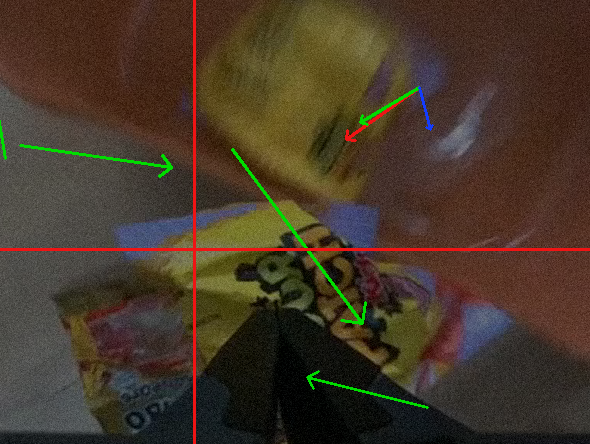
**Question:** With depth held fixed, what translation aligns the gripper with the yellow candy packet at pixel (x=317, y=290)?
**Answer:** 10 millimetres right, 3 millimetres up

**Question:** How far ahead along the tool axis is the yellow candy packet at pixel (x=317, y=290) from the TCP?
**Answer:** 15 millimetres

